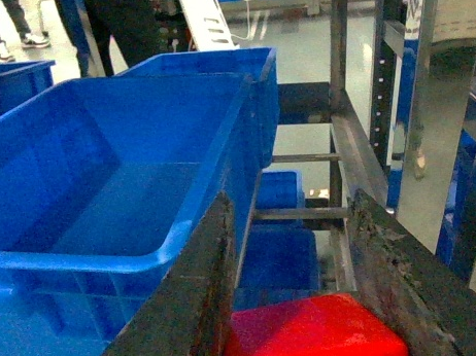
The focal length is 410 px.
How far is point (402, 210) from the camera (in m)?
0.336
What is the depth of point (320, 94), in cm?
111.4
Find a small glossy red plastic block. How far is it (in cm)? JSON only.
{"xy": [325, 339], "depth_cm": 7.3}
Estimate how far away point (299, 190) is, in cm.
127.9
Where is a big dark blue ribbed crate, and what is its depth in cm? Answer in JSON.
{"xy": [52, 218], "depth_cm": 62.4}
